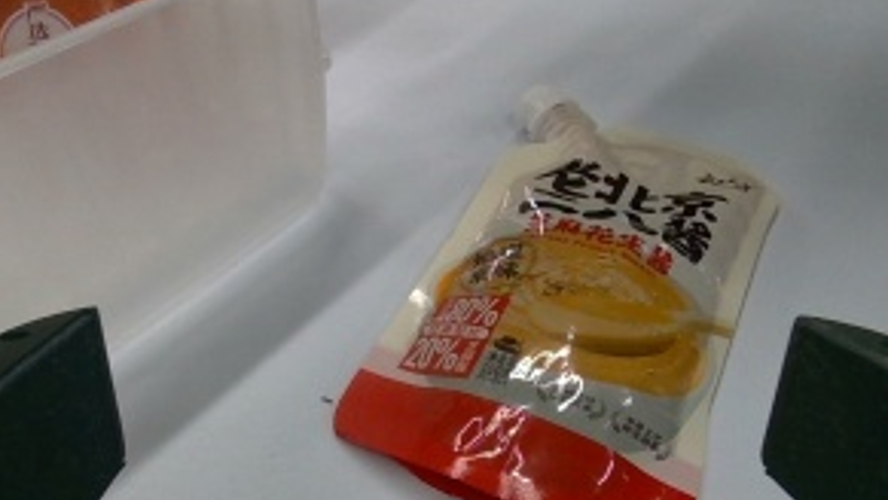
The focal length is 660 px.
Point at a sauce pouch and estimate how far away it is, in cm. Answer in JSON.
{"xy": [529, 391], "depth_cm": 16.4}
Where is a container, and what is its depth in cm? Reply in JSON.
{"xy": [71, 181], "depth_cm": 15.5}
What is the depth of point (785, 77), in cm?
28.1
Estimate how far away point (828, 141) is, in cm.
25.3
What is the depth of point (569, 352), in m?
0.170
